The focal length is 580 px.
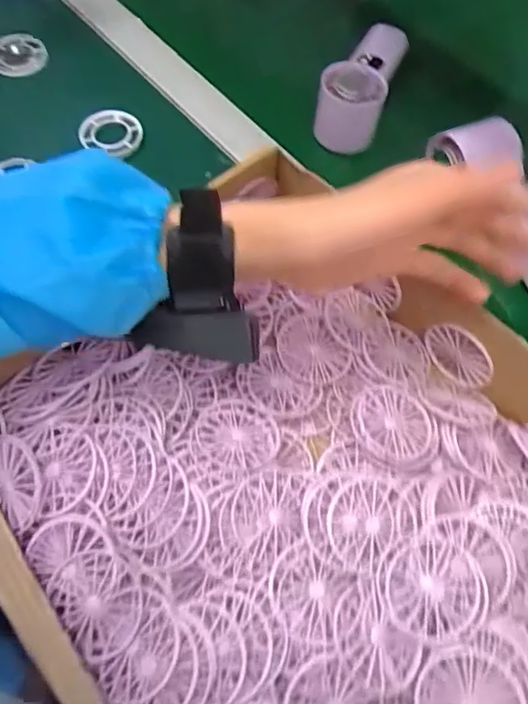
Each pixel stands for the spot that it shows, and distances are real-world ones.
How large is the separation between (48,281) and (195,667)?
0.197m

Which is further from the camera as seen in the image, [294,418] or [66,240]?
[294,418]

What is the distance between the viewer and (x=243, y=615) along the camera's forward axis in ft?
0.993

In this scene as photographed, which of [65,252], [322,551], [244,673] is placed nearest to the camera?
[65,252]

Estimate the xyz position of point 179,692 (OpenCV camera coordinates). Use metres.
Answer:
(-0.041, 0.162, 0.289)

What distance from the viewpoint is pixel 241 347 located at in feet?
1.061

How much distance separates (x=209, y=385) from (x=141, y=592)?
0.128 m

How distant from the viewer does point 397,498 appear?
336 mm

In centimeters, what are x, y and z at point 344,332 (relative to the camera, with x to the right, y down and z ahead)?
(5.5, -1.4, 39.2)

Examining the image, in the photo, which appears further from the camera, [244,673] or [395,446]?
[395,446]

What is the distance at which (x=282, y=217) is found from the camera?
303mm

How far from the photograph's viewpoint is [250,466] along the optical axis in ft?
1.135

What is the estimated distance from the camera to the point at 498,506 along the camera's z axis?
0.327m

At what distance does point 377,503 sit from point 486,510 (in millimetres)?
59

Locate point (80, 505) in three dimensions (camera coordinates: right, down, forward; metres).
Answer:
(-0.099, 0.082, 0.319)

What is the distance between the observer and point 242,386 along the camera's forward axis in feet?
1.246

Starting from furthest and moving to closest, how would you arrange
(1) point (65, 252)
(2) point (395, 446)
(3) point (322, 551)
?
(2) point (395, 446), (3) point (322, 551), (1) point (65, 252)

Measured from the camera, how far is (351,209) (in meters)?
0.300

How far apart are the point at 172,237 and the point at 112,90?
0.309m

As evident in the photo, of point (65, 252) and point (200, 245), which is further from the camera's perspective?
point (200, 245)

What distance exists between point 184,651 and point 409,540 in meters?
0.129

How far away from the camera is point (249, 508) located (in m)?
0.332

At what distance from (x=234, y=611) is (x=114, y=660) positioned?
0.062m
